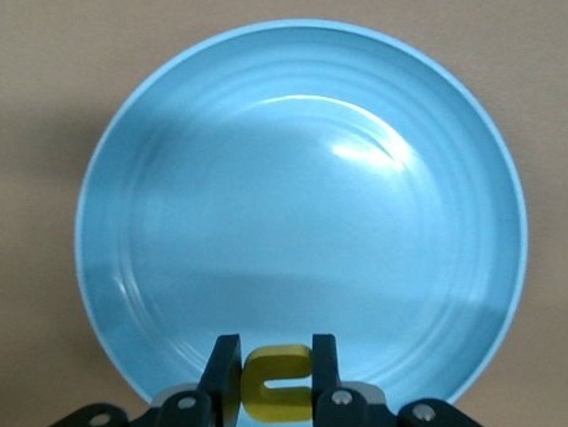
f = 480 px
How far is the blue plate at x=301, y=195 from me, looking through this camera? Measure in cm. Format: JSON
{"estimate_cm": 22}
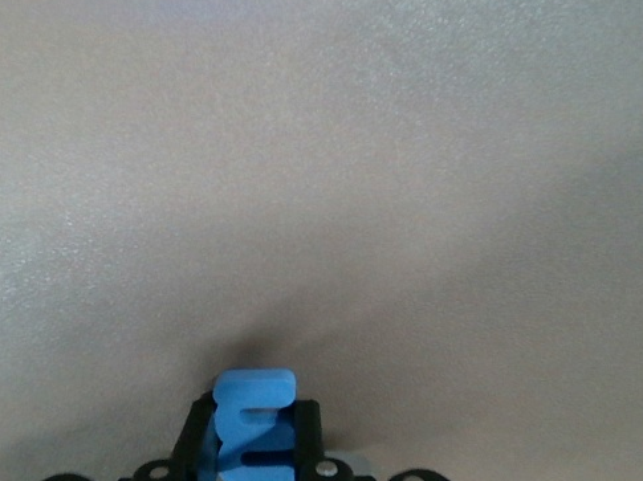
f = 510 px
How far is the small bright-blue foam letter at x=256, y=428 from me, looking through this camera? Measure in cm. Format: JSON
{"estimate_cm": 14}
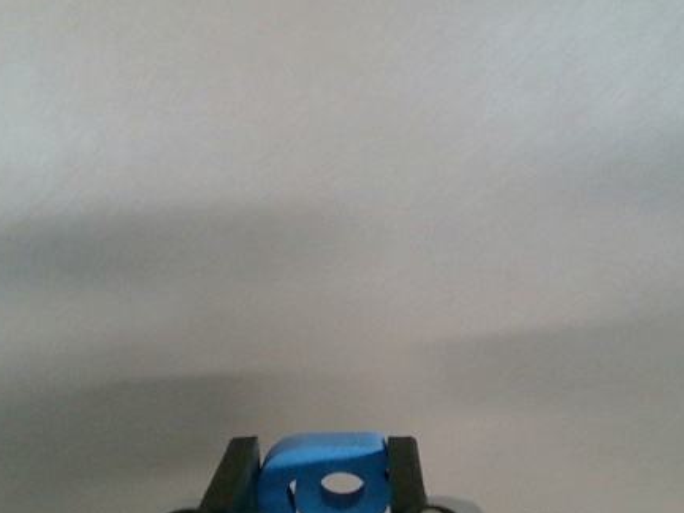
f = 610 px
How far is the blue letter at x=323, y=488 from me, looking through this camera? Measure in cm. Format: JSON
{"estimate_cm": 16}
